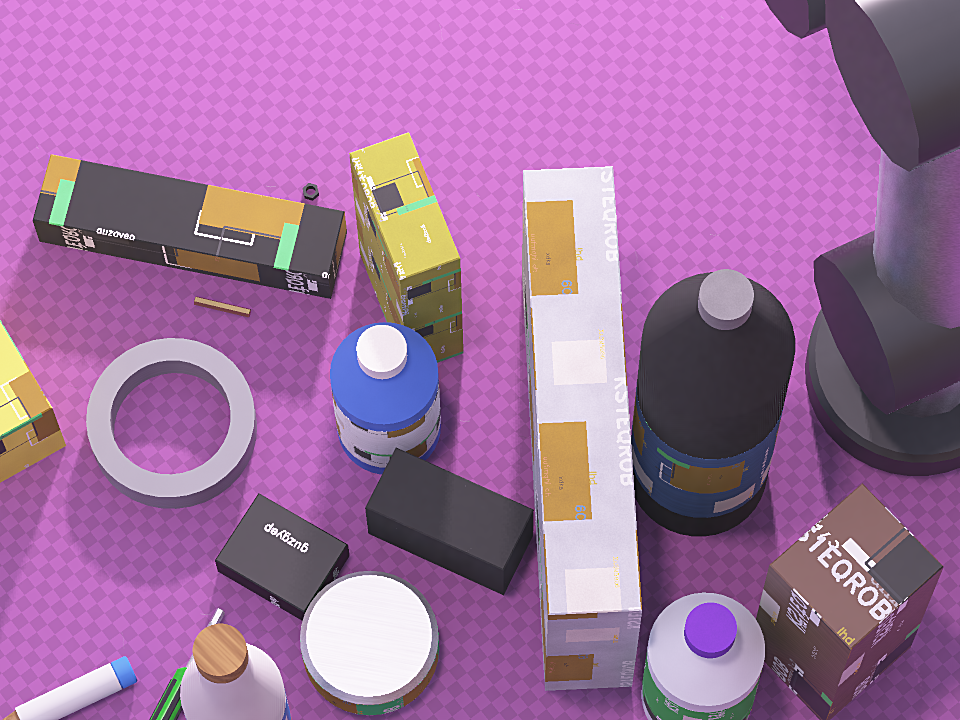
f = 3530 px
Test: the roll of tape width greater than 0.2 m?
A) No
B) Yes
A

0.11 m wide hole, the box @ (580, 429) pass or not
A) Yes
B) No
A

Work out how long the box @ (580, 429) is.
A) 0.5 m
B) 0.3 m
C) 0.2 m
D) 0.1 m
B

